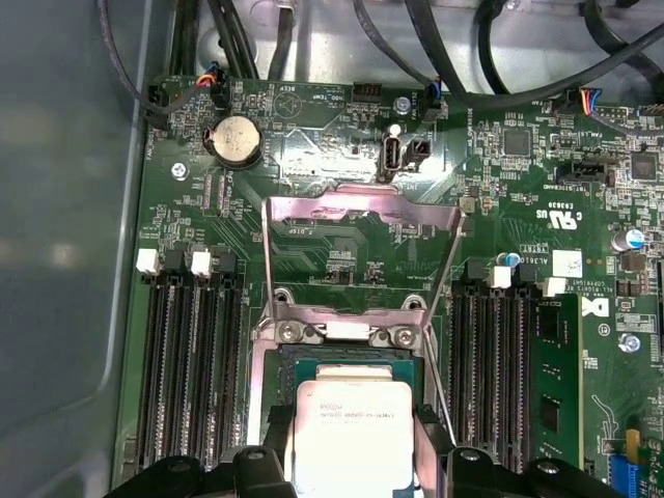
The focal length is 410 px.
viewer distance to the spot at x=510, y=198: 179 millimeters
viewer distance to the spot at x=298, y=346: 162 millimeters
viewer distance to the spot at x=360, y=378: 154 millimeters
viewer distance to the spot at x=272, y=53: 201 millimeters
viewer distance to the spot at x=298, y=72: 199 millimeters
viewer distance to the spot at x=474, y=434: 165 millimeters
